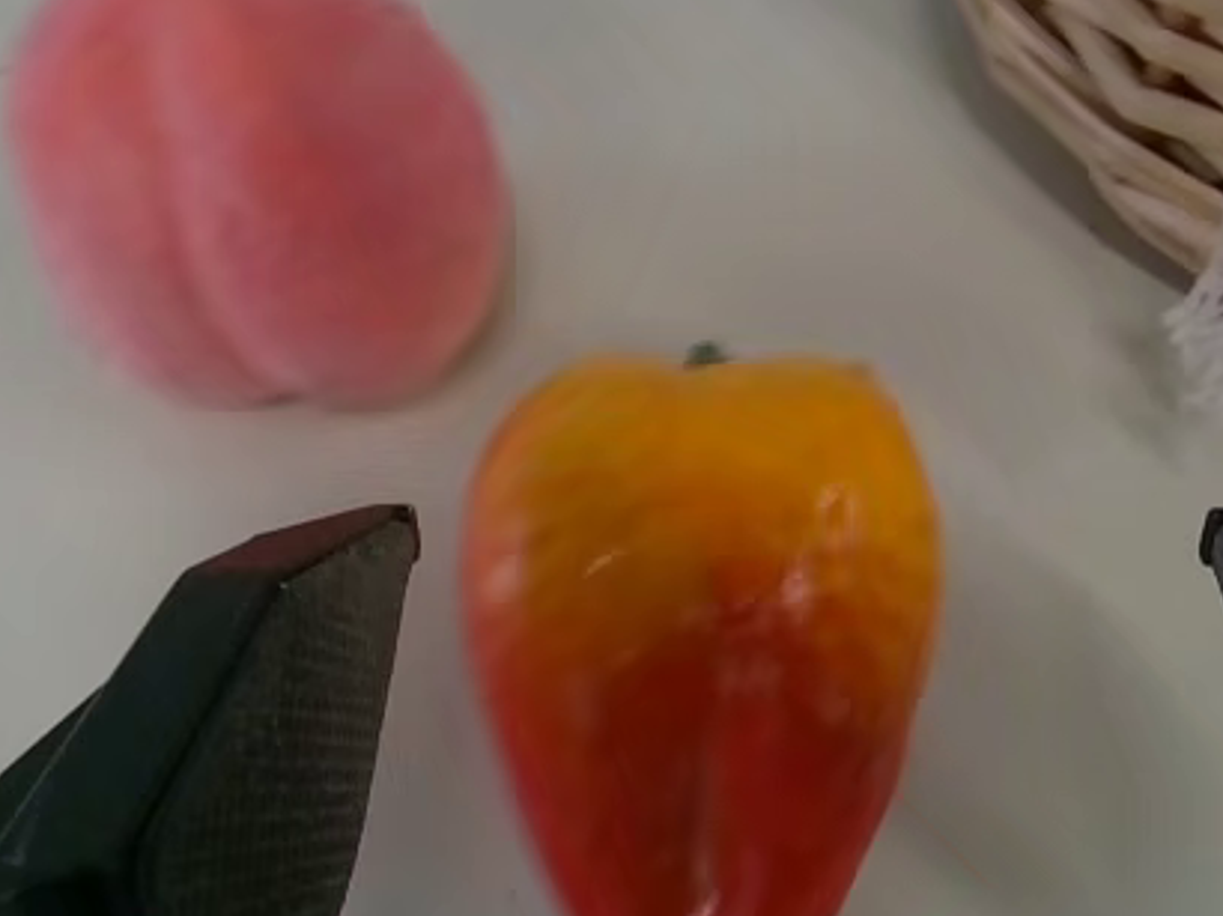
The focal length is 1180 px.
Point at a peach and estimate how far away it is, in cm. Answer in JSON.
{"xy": [246, 165], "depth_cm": 14.6}
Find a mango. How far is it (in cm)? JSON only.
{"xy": [702, 651], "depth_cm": 11.3}
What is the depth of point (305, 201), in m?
0.150
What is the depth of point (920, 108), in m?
0.224
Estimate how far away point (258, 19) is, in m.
0.144
